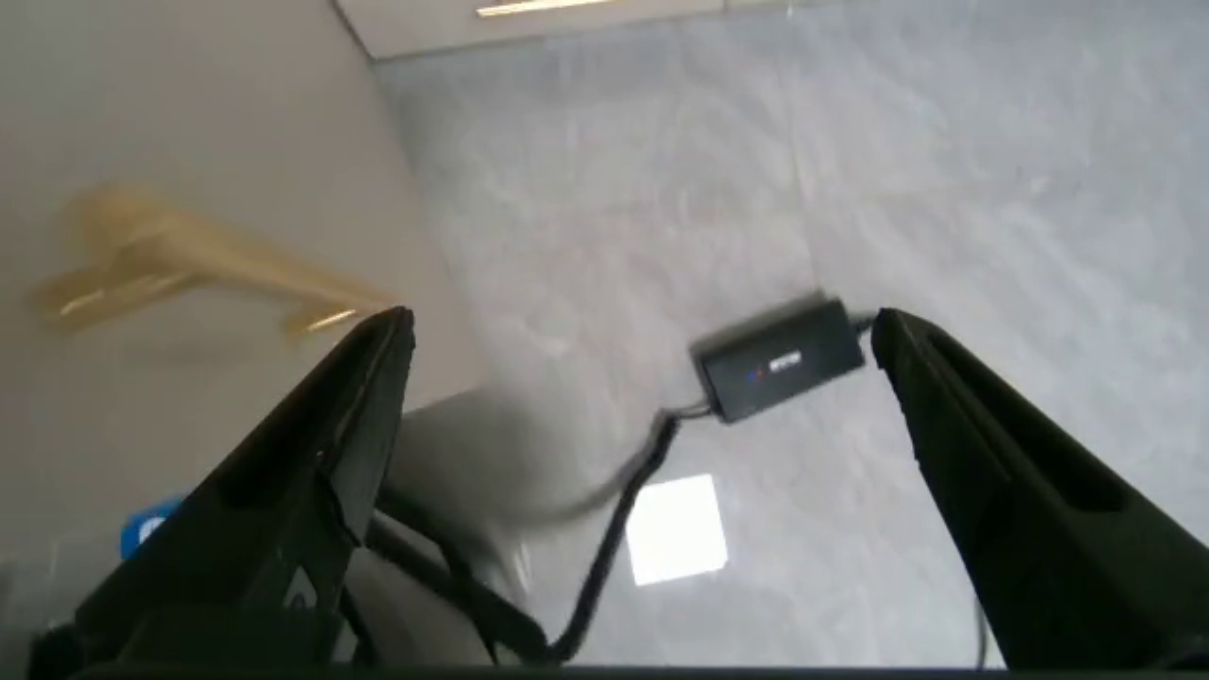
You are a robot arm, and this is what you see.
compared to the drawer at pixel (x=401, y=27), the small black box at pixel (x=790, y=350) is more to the right in this shot.
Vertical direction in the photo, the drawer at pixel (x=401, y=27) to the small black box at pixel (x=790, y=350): down.
